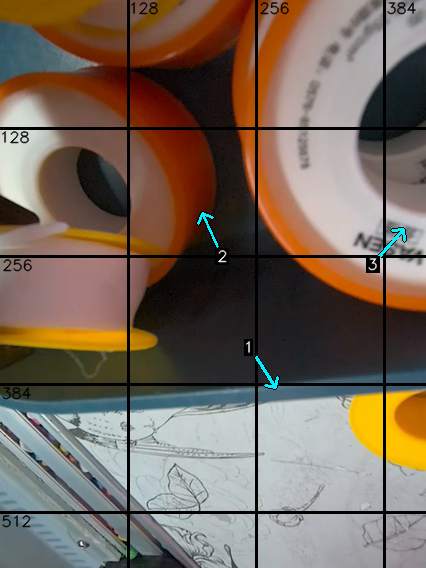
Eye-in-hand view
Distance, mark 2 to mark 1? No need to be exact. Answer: around 0.06m
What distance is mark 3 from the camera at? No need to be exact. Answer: around 0.07m
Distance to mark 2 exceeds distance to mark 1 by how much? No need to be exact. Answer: around 0.04m
